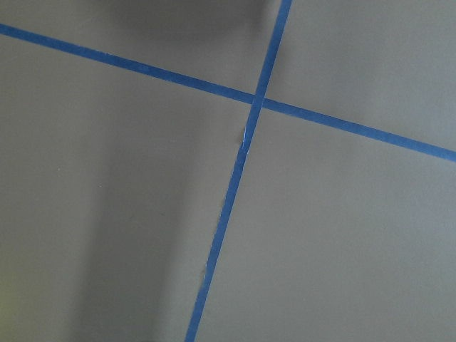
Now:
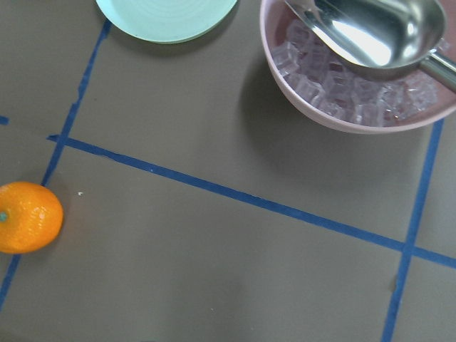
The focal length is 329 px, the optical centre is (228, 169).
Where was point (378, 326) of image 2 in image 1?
[226, 178]
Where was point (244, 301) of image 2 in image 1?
[92, 159]
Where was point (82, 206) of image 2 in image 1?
out of view
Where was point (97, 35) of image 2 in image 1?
out of view
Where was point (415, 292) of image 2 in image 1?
[263, 144]
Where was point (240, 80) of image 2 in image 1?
out of view
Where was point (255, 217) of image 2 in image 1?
[99, 73]
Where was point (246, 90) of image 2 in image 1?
out of view
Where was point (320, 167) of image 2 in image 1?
[168, 16]
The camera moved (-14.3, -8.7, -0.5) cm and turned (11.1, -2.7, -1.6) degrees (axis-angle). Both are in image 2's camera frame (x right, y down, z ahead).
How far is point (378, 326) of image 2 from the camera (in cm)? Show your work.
Match in image 1: (226, 178)
Lens distortion: small
Corrected for the turn = (226, 178) rotated by (-11.1, 2.7, 1.6) degrees = (241, 243)
Disparity in x = 241 - 378 = -137 px
Pixels from centre = 241 - 228 = 13 px
Depth = (focal length * move right - pixels from centre * move ahead) / disparity = (329 * (-14.3) - 13 * (-0.5)) / (-137) = (-4704.7 - (-6.5)) / (-137) = -4698.2 / (-137) = 34.3 cm
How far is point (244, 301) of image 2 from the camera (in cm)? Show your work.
Match in image 1: (92, 159)
Lens distortion: small
Corrected for the turn = (92, 159) rotated by (-11.1, 2.7, 1.6) degrees = (108, 219)
Disparity in x = 108 - 244 = -136 px
Pixels from centre = 108 - 228 = -120 px
Depth = (focal length * move right - pixels from centre * move ahead) / disparity = (329 * (-14.3) - (-120) * (-0.5)) / (-136) = (-4704.7 - 60) / (-136) = -4764.7 / (-136) = 35.0 cm
